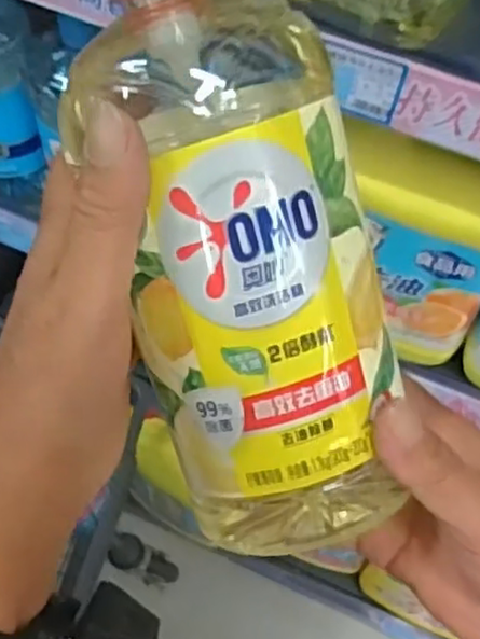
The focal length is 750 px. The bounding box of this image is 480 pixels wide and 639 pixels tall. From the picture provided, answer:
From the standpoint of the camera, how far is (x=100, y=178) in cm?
23.8

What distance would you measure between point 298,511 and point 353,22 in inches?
11.27

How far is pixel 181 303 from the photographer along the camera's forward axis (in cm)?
26.3

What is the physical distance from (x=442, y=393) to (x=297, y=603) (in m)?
0.713

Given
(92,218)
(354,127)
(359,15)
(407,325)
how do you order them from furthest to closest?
(407,325) → (354,127) → (359,15) → (92,218)

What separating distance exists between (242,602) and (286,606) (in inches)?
3.04

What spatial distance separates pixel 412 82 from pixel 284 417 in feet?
0.848

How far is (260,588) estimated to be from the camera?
128.6 cm

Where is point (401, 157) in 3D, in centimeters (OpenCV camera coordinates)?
(10.9, -10.8, 52.8)

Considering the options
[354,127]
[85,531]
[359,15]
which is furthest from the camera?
[85,531]

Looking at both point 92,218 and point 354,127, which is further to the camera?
point 354,127

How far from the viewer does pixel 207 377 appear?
272 millimetres

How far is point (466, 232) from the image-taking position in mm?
542

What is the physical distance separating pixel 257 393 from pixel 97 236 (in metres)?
0.081

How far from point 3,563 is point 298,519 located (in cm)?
12.7

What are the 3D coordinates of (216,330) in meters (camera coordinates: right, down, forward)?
(-0.009, 0.004, 0.265)

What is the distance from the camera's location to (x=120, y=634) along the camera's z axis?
276 millimetres

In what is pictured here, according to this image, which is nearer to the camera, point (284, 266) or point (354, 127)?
point (284, 266)

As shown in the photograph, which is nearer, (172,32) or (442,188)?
(172,32)

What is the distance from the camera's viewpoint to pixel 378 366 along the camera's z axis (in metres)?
0.289

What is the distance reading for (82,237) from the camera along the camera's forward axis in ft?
0.785

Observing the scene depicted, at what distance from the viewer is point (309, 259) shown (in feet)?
0.872

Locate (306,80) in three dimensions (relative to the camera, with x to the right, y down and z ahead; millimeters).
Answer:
(23, -85, 280)
